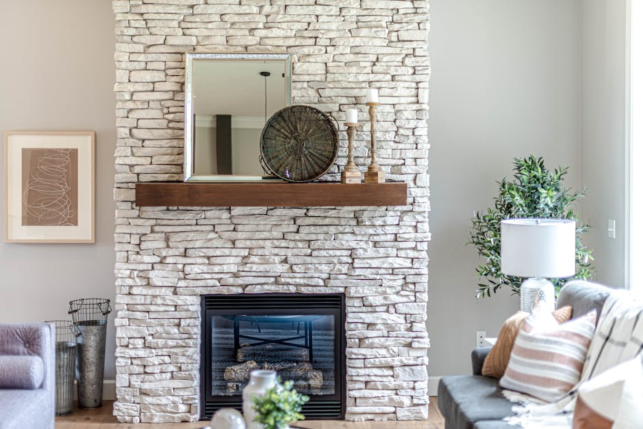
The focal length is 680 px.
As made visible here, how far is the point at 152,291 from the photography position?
12.5 feet

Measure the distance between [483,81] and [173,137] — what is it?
197 centimetres

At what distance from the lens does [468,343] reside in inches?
171

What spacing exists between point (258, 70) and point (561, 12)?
200cm

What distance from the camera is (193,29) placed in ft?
12.4

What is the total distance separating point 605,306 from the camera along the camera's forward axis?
280 centimetres

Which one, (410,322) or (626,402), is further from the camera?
(410,322)

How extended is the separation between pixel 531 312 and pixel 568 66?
193 cm

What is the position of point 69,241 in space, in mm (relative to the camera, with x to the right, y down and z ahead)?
(-1566, 170, 4227)

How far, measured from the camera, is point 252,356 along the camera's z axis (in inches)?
154

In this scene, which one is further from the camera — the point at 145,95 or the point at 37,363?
the point at 145,95

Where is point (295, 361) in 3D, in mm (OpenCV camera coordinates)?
(-148, 847, 3920)

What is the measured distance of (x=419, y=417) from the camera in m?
3.89

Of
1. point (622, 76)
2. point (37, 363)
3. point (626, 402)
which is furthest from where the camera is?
point (622, 76)

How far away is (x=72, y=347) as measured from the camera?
13.1 feet

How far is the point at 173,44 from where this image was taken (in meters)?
3.79

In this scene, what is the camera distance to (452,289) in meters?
4.32

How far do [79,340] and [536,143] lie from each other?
10.0ft

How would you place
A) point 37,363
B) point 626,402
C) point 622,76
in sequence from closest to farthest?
point 626,402 < point 37,363 < point 622,76

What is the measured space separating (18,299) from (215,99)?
1811mm

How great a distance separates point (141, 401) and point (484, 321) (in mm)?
2145

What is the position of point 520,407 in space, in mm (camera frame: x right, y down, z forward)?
(788, 765, 2699)

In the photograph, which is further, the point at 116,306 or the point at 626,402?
the point at 116,306
